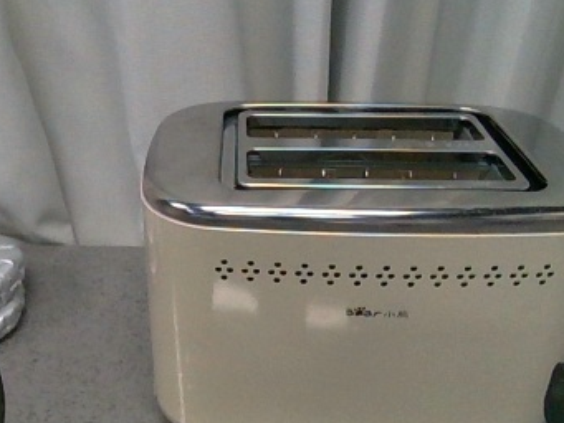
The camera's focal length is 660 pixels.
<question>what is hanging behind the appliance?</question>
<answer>a pale curtain is hanging behind it.</answer>
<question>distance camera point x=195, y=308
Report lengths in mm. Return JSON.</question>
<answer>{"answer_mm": 343}</answer>
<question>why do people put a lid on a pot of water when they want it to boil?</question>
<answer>the lid traps heat, so the water boils faster.</answer>
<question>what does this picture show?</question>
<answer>a cream and silver two-slot toaster sits on a grey speckled surface in front of a pale curtain, with part of something shiny and crinkled at the left edge.</answer>
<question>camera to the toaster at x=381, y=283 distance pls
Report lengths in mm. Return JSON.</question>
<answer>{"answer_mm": 336}</answer>
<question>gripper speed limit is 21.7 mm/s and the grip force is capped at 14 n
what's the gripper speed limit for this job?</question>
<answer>the gripper speed limit is 21.7 mm/s.</answer>
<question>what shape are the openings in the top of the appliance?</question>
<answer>they're long, narrow rectangles.</answer>
